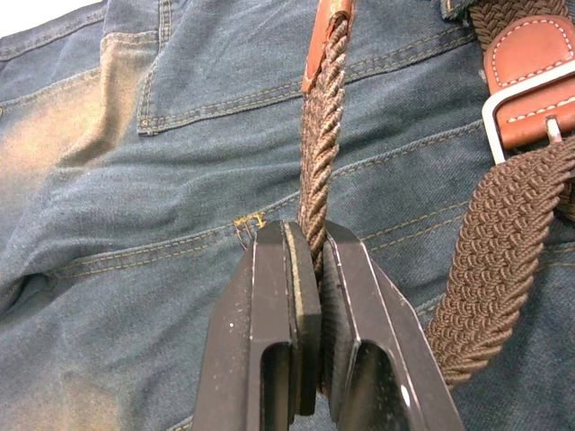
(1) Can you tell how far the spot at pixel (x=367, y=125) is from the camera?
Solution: Its depth is about 18.2 cm.
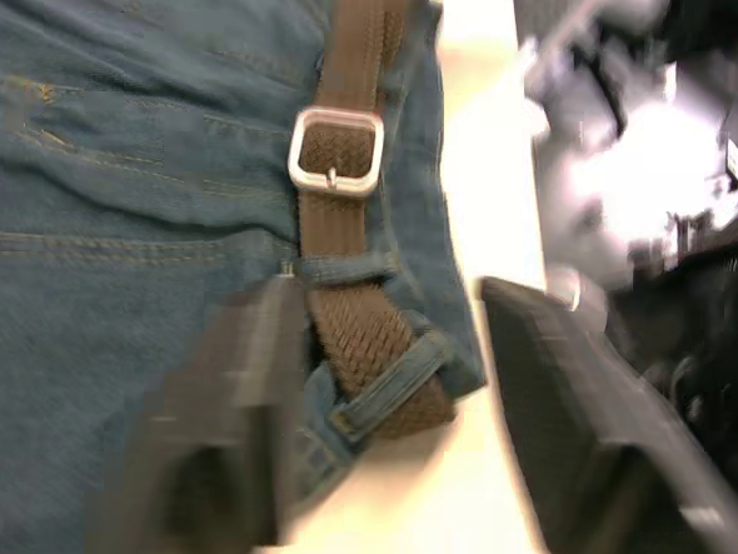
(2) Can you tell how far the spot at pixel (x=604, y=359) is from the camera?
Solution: Its depth is about 6.8 cm.
